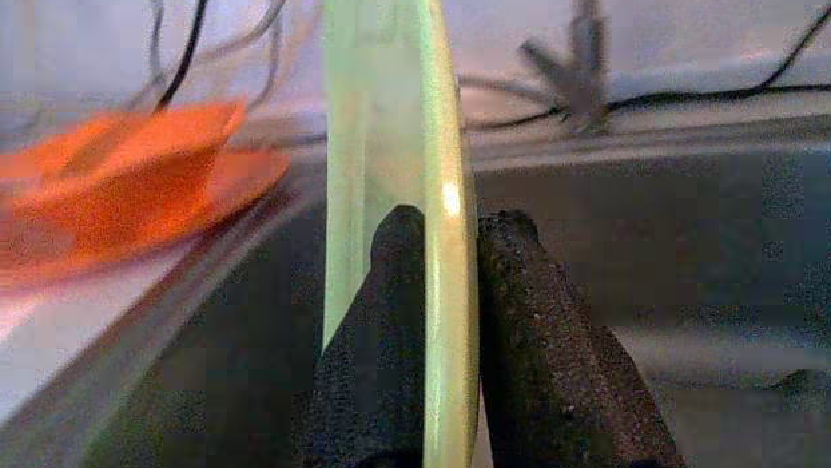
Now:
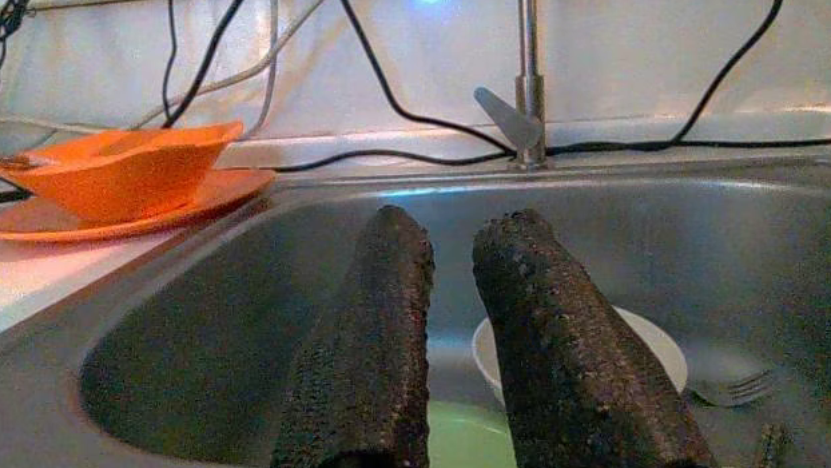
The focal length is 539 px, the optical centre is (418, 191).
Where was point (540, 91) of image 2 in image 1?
[599, 38]
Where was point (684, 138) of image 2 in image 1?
[776, 83]
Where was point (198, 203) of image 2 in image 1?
[204, 211]
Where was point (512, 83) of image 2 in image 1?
[565, 31]
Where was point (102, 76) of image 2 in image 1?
[84, 45]
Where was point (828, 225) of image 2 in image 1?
out of view
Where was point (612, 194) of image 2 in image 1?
[692, 165]
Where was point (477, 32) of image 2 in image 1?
out of view
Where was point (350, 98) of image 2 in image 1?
hidden
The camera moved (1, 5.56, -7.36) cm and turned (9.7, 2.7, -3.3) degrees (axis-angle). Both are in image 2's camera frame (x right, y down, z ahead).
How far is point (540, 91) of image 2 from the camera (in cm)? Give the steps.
Same point in image 1: (599, 38)
Lens distortion: small
Without the rotation = (599, 38) rotated by (-9.7, -2.7, 3.3) degrees = (572, 144)
Parallax in y = 144 - 91 = 53 px
Pixels from centre = 144 - 191 = -47 px
Depth = (focal length * move down - pixels from centre * move ahead) / parallax = (539 * 5.56 - (-47) * (-7.36)) / 53 = (2996.84 - 345.92) / 53 = 2650.92 / 53 = 50.0 cm
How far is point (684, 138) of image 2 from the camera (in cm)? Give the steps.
Same point in image 1: (776, 83)
Lens distortion: small
Without the rotation = (776, 83) rotated by (-9.7, -2.7, 3.3) degrees = (738, 196)
Parallax in y = 196 - 138 = 58 px
Pixels from centre = 196 - 191 = 5 px
Depth = (focal length * move down - pixels from centre * move ahead) / parallax = (539 * 5.56 - 5 * (-7.36)) / 58 = (2996.84 - (-36.8)) / 58 = 3033.64 / 58 = 52.3 cm
